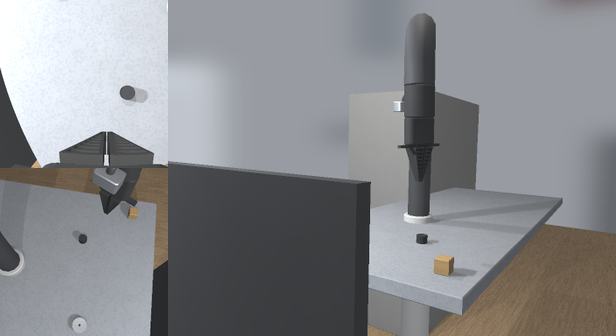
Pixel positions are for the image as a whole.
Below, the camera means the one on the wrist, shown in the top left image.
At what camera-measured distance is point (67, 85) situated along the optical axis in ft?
1.032

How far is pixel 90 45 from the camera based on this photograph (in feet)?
1.024

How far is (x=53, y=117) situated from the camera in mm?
316

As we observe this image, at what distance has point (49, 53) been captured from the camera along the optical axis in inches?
12.57

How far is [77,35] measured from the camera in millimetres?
315

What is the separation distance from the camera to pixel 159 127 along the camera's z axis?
0.972 ft

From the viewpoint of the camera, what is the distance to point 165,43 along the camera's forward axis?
0.978ft

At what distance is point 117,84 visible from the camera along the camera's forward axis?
0.306 metres

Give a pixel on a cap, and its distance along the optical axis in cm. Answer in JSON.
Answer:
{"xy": [127, 92], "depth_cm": 28.6}
